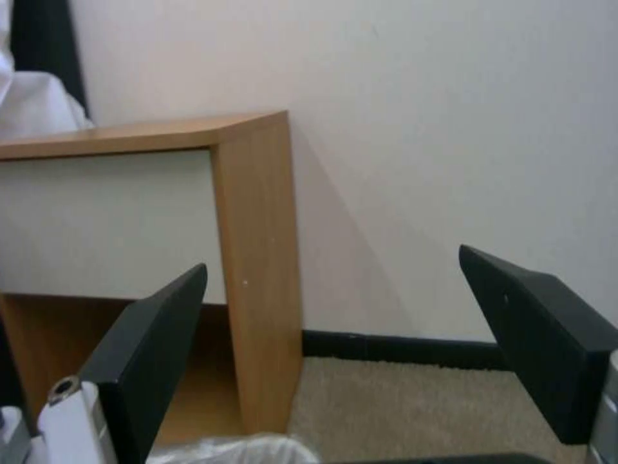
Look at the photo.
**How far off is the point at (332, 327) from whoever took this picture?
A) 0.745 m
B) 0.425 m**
A

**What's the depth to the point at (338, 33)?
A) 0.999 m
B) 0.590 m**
B

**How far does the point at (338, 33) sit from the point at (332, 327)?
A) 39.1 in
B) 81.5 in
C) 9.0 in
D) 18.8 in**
D

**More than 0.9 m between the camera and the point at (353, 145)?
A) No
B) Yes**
A

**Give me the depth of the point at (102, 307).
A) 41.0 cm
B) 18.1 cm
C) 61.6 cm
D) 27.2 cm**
C

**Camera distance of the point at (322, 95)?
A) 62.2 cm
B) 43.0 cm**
A

